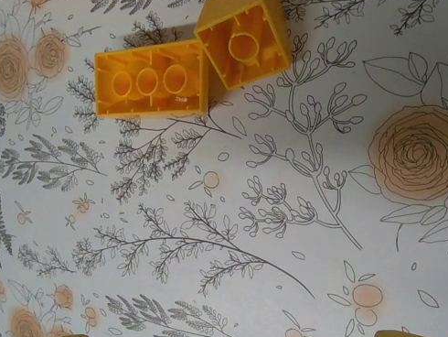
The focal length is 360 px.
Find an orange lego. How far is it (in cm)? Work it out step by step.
Position in the image: (240, 29)
Edge pixels: (204, 48), (284, 19)
Size in pixels = √((284 - 204)² + (48 - 19)²) = 85 px
Actual size ≈ 3.7 cm
Distance from the camera = focal length · actual size / size in pixels = 360 · 3.7 / 85 = 15.7 cm
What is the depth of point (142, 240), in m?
0.213
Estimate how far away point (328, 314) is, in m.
0.170
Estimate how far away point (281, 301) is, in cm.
18.0
